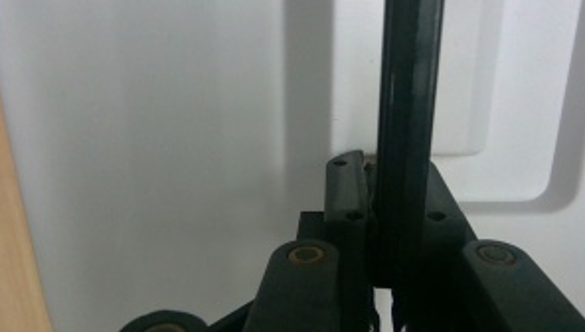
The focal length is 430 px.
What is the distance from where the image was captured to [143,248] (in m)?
0.183

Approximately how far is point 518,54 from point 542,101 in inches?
0.83

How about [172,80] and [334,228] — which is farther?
[172,80]

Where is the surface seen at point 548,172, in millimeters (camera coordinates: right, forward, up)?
(104, 164, -3)

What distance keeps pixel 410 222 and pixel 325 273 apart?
19 mm

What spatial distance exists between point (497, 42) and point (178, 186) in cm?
13.4

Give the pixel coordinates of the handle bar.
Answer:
(410, 85)

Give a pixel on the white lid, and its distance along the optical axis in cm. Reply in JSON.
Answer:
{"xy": [163, 115], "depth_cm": 16.9}

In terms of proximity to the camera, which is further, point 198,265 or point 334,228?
point 198,265

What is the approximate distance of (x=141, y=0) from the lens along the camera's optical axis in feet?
0.503

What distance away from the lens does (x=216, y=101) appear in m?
0.166

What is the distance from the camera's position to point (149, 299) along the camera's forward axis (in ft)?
0.618

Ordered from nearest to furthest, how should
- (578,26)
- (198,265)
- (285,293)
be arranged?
(285,293)
(578,26)
(198,265)

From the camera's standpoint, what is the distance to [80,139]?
17.4 cm

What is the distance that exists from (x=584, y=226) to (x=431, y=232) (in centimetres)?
12.9

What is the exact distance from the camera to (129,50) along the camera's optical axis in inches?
6.34

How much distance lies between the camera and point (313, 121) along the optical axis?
0.537ft

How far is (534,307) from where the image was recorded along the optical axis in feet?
0.194

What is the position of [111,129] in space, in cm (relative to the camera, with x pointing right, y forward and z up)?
(-6.8, 17.2, 1.4)
